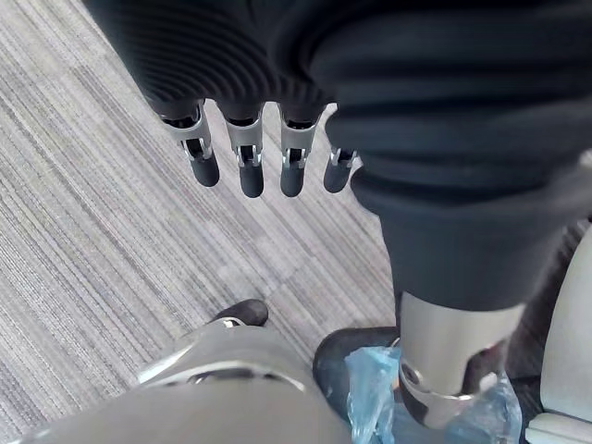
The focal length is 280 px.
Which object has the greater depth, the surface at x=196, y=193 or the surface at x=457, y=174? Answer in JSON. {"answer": "surface at x=196, y=193"}
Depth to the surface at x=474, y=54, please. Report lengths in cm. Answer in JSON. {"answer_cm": 3.9}
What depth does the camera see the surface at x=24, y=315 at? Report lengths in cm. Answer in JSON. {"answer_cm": 45.9}
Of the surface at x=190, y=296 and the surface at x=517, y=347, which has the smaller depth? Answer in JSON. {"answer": "surface at x=190, y=296"}
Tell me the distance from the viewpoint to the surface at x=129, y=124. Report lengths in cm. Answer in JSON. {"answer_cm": 58.1}
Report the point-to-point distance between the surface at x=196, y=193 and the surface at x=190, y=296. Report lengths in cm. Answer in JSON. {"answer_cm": 20.9}
